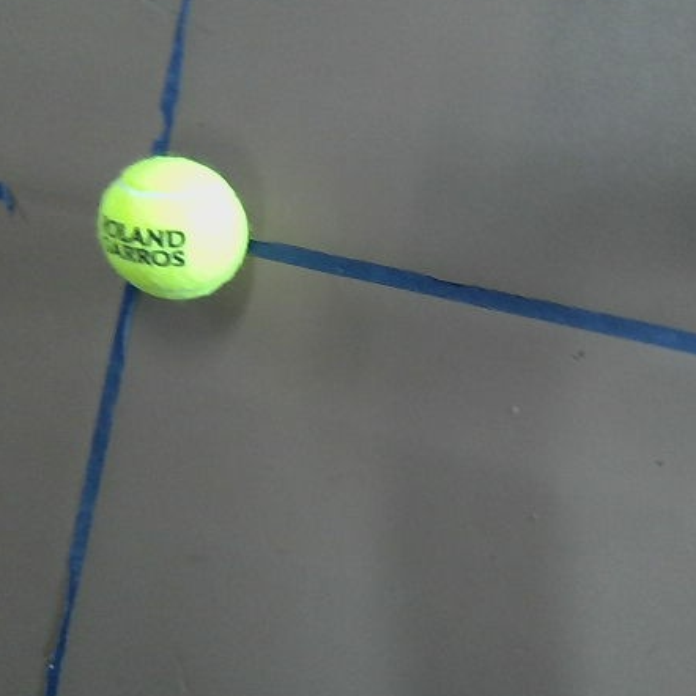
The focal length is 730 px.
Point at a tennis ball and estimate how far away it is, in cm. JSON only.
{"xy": [172, 224], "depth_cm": 33.1}
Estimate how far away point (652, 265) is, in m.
0.36
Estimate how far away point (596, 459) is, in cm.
36.3
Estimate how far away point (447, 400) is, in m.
0.37
